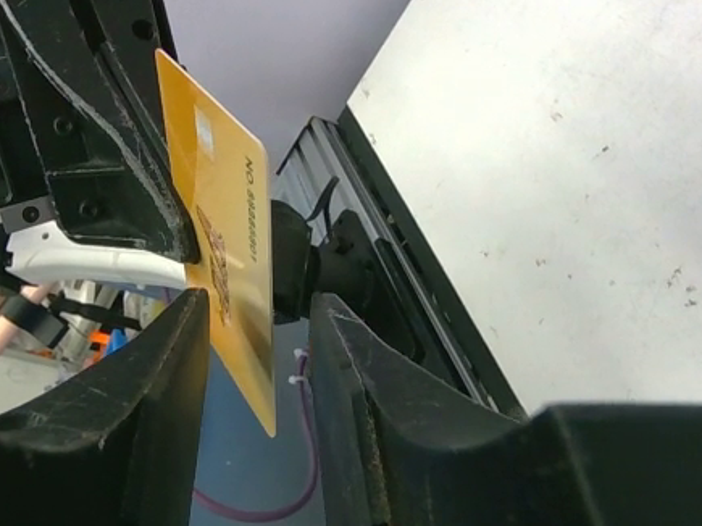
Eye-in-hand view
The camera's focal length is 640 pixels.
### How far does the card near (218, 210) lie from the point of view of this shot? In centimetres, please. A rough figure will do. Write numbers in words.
fifteen centimetres

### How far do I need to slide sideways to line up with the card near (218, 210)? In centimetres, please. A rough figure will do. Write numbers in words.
left one centimetre

